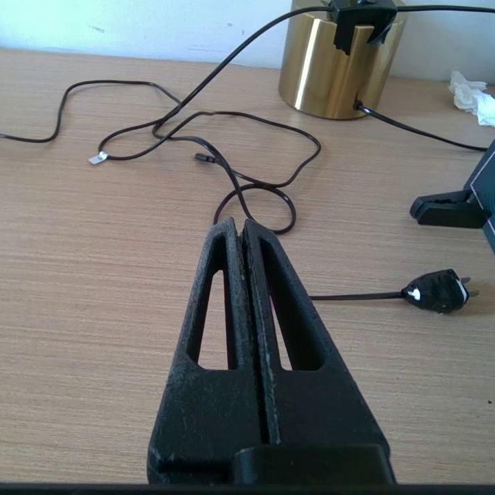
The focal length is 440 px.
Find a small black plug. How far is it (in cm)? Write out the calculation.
Position in the image: (437, 293)
Edges: (428, 273), (450, 311)
Size in the image = sqrt((450 - 428)^2 + (311 - 273)^2) = 44 px
Real size ≈ 3.1 cm
Distance from the camera = focal length * real size / size in the image = 440 * 3.1 / 44 = 31.0 cm
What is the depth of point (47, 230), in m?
0.363
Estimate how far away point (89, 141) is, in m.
0.445
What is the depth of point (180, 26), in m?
0.540
